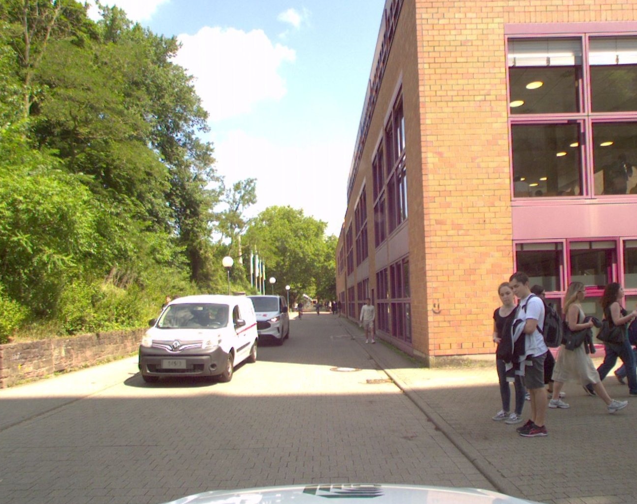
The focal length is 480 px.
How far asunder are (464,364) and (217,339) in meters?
5.47

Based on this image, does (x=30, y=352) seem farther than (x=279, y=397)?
Yes

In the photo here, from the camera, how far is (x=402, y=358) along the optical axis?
41.8ft

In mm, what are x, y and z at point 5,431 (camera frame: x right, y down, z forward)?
(-3993, 2267, 6059)

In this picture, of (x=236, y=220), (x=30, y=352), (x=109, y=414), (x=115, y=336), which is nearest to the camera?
(x=109, y=414)

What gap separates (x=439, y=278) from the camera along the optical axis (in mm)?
10690

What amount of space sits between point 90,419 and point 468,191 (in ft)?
28.5

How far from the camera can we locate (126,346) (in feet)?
48.2

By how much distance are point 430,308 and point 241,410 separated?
5259 millimetres

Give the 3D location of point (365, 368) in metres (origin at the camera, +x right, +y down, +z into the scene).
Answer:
(1.17, 2.86, 11.61)

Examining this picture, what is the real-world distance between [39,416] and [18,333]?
165 inches

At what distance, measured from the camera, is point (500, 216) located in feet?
35.6

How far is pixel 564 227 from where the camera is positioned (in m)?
10.8

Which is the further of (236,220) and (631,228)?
(236,220)

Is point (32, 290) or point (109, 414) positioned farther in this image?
point (32, 290)

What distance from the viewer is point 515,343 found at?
5.14 metres

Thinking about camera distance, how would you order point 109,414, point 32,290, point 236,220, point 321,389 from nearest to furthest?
point 109,414 → point 321,389 → point 32,290 → point 236,220

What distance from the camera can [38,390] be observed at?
8.94 metres

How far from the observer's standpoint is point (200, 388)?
29.3 ft

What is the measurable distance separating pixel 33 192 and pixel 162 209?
22.9m

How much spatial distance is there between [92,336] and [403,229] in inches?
345

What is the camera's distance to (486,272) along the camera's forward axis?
422 inches

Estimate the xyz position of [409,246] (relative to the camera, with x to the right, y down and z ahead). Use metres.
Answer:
(2.41, -0.13, 12.55)
